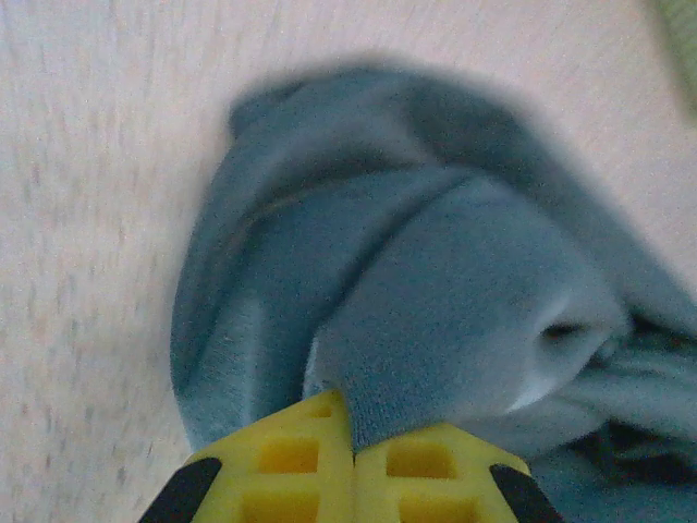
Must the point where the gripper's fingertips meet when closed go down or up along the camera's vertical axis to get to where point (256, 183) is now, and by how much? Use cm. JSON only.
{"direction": "up", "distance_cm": 6.8}

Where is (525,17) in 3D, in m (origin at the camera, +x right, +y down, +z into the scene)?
(0.145, -0.199, 0.344)

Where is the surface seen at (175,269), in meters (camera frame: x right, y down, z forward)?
(-0.074, 0.004, 0.182)

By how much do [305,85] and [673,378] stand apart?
0.709ft

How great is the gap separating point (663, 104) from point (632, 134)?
0.278 ft

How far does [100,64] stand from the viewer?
18.5 centimetres

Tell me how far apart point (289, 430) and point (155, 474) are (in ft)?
0.41

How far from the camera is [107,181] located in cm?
17.6

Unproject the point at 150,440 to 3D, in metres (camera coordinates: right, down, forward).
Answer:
(-0.078, 0.070, 0.165)

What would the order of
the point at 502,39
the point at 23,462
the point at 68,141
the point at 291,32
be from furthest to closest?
1. the point at 502,39
2. the point at 291,32
3. the point at 68,141
4. the point at 23,462

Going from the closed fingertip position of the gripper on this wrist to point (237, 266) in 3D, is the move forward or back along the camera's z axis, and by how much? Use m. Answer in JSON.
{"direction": "forward", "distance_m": 0.086}

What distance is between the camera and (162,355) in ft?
0.57

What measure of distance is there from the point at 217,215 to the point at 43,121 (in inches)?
3.07

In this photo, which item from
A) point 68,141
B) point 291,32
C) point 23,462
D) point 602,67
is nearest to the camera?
point 23,462

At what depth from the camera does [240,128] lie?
207 millimetres

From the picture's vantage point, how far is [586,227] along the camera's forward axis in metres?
0.21

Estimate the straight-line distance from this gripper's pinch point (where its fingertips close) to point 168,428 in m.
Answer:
0.11

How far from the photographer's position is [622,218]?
0.35m

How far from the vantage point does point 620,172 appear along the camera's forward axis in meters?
0.36

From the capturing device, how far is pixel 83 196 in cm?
17.1

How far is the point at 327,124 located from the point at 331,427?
157mm

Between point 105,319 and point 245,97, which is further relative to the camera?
point 245,97

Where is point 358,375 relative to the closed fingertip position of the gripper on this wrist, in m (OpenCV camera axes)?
(0.001, -0.012, -0.010)

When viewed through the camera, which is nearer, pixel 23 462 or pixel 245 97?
pixel 23 462

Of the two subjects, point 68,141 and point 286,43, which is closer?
point 68,141

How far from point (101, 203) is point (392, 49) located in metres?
0.19

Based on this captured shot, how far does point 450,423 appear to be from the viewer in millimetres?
77
